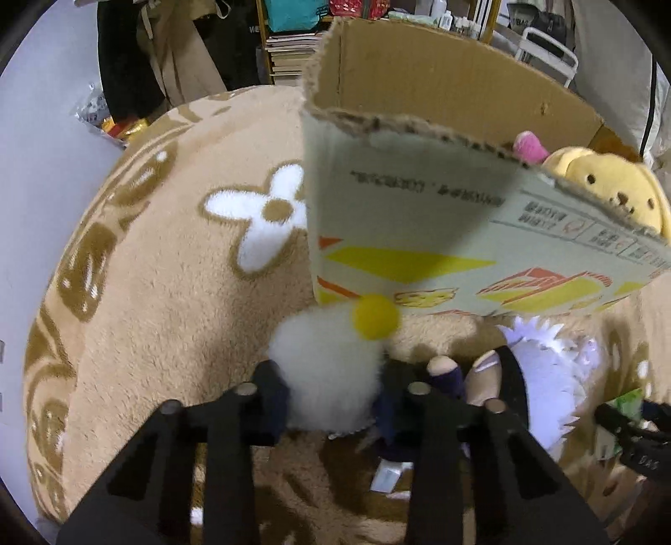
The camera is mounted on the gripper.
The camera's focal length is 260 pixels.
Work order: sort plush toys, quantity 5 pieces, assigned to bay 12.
(1) In terms of distance to the camera, which is greater: point x=149, y=270 or point x=482, y=256? Reply in plain English.
Solution: I think point x=149, y=270.
(2) the depth at the yellow ball at x=376, y=317 in cm? Reply in plain English.
Solution: Roughly 10.3 cm from the viewpoint.
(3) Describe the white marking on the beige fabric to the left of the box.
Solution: A white flower with a brown center
(4) Please tell me the depth of the white fluffy plush toy at x=327, y=368 as seen from the camera. (Unit: cm) Reply in plain English.
Solution: The white fluffy plush toy at x=327, y=368 sits about 9.2 cm away.
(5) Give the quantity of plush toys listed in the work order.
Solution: 5 pieces
(6) Estimate the camera's range to the spot at x=529, y=146. (Unit: cm) Reply in plain English.
Solution: Close to 13.4 cm.
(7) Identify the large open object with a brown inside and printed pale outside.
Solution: It is a cardboard box.
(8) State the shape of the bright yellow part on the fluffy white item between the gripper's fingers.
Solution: Round, like a ball
